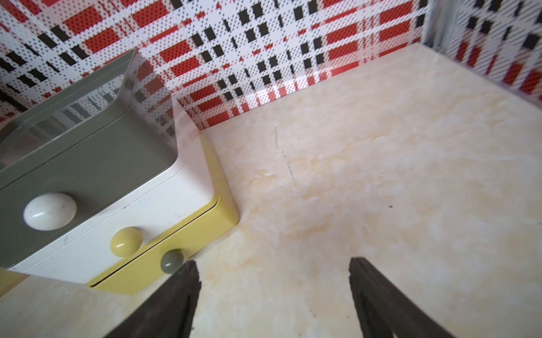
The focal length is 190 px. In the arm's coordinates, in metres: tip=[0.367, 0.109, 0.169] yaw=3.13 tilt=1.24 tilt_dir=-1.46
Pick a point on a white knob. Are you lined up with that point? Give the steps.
White knob: at (49, 211)
Spot straight below the gripper: (322, 318)
Offset right in the image ≈ -0.181 m
Offset up in the image ≈ 0.050 m
Image right, in the arm's axes = (cos(yaw), sin(yaw)) = (cos(3.13), sin(3.13)) = (-1.000, 0.012)
Image up, in the arm's axes = (-sin(yaw), cos(yaw)) = (-0.012, -1.000)
Move = offset right × image right + offset up × image up = -0.181 × (-1.000, 0.012) + 0.050 × (-0.012, -1.000) = (0.180, -0.052) m
Goal = tip + move = (0.367, 0.109) + (0.180, -0.052) = (0.547, 0.057) m
Length of the move = √(0.180² + (-0.052)²) = 0.187 m
Lined up (within 0.02 m)? 0.187 ≥ 0.02, so no
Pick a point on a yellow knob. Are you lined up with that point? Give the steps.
Yellow knob: at (127, 241)
Spot straight below the gripper: (322, 318)
Offset right in the image ≈ -0.182 m
Offset up in the image ≈ 0.056 m
Image right, in the arm's axes = (cos(yaw), sin(yaw)) = (cos(3.13), sin(3.13)) = (-1.000, 0.012)
Image up, in the arm's axes = (-sin(yaw), cos(yaw)) = (-0.012, -1.000)
Move = offset right × image right + offset up × image up = -0.182 × (-1.000, 0.012) + 0.056 × (-0.012, -1.000) = (0.181, -0.058) m
Goal = tip + move = (0.367, 0.109) + (0.181, -0.058) = (0.548, 0.051) m
Length of the move = √(0.181² + (-0.058)²) = 0.190 m
Lined up (within 0.02 m)? 0.190 ≥ 0.02, so no
